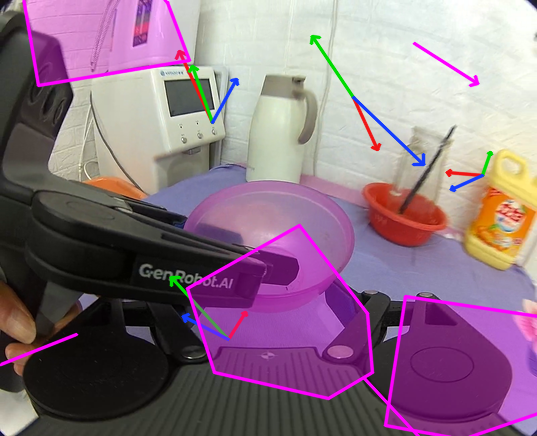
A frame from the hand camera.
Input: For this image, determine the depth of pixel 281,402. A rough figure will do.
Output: 4 cm
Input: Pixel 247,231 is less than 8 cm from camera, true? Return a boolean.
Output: False
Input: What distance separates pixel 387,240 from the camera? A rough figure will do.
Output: 43 cm
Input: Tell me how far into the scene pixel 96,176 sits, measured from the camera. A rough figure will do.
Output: 80 cm
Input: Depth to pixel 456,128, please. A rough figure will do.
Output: 41 cm
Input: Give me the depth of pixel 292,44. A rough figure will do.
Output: 52 cm
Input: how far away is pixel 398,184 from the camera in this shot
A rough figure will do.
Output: 41 cm
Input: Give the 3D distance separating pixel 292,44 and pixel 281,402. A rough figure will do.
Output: 67 cm
